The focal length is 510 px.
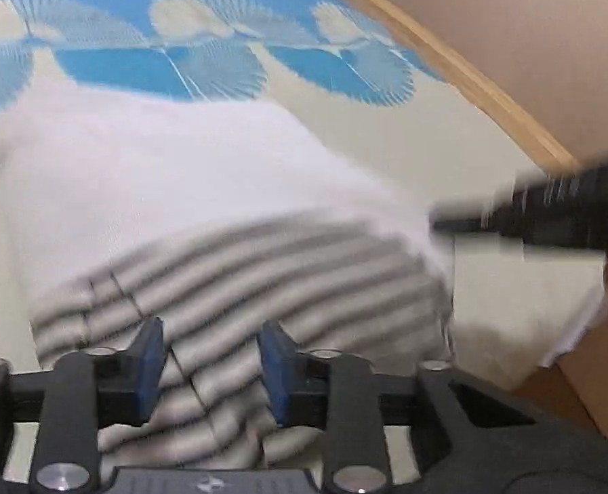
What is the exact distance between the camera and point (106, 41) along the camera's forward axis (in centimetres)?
51.8

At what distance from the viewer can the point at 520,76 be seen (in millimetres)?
1106

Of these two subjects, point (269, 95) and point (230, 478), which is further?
point (269, 95)

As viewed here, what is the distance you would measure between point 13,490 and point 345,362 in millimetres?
69

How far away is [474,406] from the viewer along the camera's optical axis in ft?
0.290

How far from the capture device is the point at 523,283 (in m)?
0.492

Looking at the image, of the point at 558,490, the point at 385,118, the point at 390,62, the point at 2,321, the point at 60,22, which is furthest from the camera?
the point at 390,62

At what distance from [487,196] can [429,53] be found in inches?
14.92

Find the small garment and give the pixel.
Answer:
(202, 190)

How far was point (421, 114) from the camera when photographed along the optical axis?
0.678 metres

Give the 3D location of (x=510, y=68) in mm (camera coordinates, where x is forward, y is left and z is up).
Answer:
(1120, -527, 424)

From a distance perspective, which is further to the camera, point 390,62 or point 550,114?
point 550,114

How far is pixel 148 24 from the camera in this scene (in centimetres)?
58.0

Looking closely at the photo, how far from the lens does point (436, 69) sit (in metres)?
0.833

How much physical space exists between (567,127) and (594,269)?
0.615 metres

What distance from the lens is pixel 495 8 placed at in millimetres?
1096

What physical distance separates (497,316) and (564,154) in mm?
438

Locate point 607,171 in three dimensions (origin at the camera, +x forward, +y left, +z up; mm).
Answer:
(211, -150, 32)
